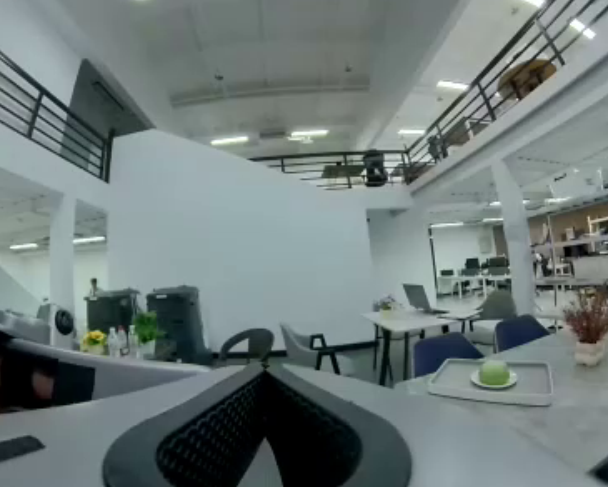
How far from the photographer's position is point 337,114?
290.14 inches

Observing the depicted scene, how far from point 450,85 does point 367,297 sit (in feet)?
19.437

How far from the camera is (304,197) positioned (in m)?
3.718

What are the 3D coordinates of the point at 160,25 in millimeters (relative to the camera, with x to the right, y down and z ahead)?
(-2698, -4471, 3647)

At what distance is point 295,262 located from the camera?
3.541 meters

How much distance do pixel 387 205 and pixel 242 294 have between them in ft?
13.200

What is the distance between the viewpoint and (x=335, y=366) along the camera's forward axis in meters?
1.659

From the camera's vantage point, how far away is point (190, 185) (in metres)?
3.418

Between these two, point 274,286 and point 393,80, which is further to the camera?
point 393,80

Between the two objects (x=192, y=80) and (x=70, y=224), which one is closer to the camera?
(x=70, y=224)

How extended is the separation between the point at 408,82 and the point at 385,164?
203.4 cm

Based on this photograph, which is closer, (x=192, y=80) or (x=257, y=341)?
(x=257, y=341)

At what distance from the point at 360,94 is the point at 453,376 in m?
7.469

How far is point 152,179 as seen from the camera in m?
3.331

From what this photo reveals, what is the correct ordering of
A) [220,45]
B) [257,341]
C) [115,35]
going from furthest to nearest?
[220,45] > [115,35] > [257,341]

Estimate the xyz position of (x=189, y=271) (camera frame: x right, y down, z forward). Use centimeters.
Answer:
(-157.7, 38.4, 323.1)

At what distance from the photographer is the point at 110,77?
11.741 feet

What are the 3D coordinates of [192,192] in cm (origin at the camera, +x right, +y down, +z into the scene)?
(-161.4, -75.6, 340.9)

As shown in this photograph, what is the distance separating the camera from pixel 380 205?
227.24 inches

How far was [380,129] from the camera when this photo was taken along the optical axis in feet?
23.417

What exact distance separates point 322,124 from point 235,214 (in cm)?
571.9

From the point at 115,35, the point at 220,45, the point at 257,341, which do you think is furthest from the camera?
the point at 220,45

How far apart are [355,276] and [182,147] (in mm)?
3278
